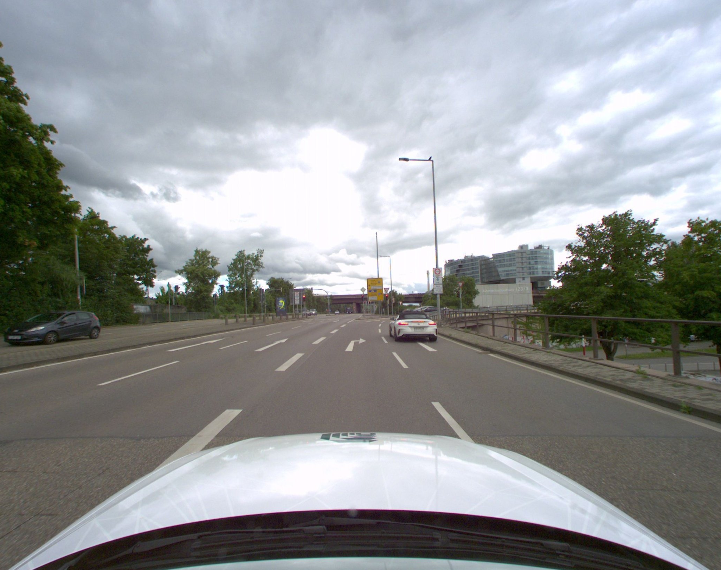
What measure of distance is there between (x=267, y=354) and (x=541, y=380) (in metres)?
7.75

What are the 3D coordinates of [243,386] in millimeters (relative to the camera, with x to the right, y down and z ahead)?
(-2271, 1934, 6270)

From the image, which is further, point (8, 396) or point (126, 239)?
point (126, 239)

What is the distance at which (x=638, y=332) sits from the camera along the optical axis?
79.3 feet

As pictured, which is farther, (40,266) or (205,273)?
(205,273)

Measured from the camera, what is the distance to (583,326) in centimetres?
2622

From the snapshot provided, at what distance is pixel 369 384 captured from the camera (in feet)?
21.5

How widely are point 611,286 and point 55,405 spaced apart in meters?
31.5

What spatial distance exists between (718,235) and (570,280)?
1072cm

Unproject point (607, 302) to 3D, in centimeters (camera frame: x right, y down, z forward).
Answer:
(2021, 152, 2893)

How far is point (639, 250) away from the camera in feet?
86.5

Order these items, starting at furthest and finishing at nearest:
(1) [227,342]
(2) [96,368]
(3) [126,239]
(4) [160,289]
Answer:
(4) [160,289] > (3) [126,239] > (1) [227,342] > (2) [96,368]

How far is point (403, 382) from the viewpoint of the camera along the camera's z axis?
22.0 feet

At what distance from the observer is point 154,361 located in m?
9.47

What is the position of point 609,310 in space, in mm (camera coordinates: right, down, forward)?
(17515, 1843, 24770)

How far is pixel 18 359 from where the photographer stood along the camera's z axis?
8935mm

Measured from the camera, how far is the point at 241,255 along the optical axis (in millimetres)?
67091

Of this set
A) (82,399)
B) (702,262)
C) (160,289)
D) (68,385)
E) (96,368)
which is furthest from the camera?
(160,289)

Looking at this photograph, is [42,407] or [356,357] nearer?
[42,407]

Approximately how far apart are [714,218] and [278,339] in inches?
1325

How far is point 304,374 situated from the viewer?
764 cm

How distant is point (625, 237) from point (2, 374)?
32.8 metres

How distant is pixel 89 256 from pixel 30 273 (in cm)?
598
